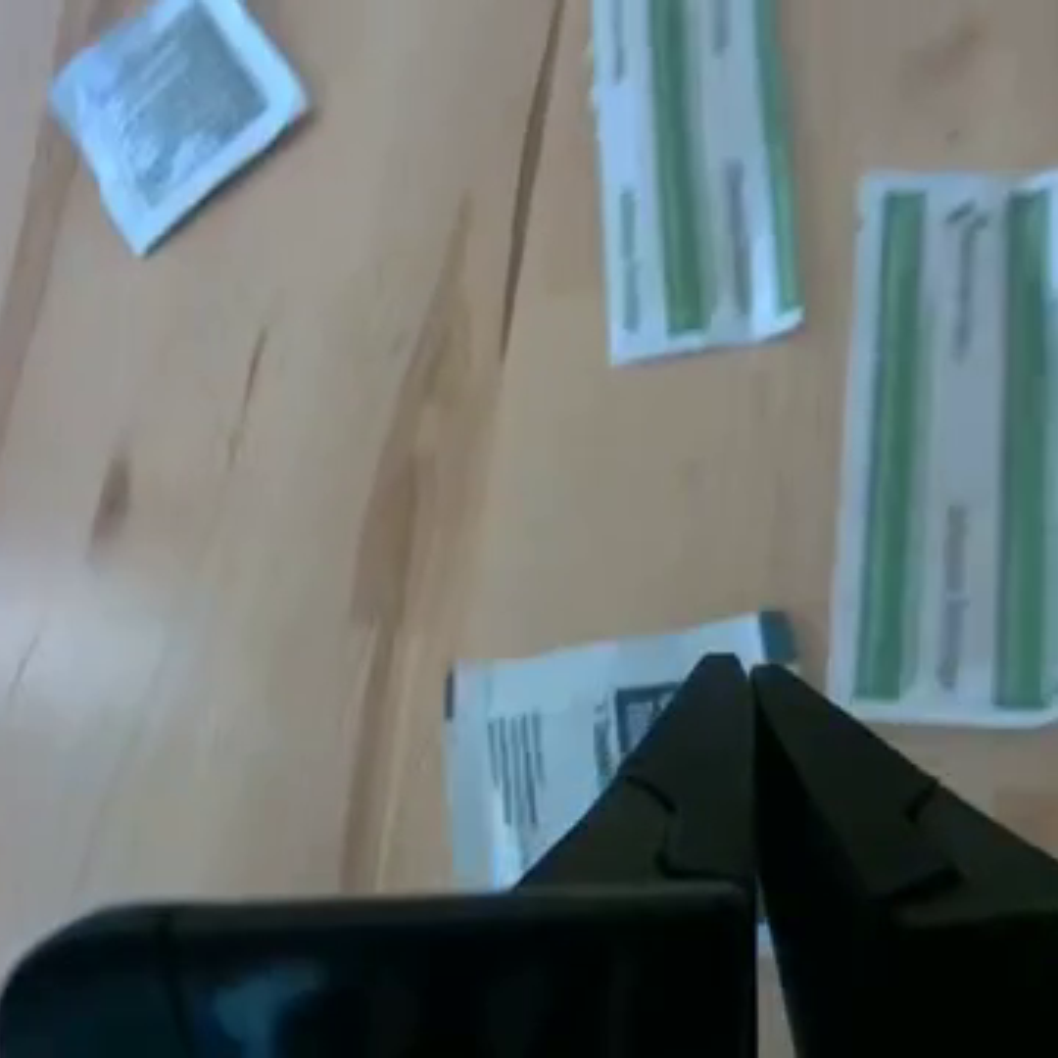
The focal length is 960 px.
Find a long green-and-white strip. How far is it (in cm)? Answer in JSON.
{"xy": [686, 69], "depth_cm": 17.7}
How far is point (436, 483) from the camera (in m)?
0.172
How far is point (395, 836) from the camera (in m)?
0.157
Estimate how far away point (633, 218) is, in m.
0.173
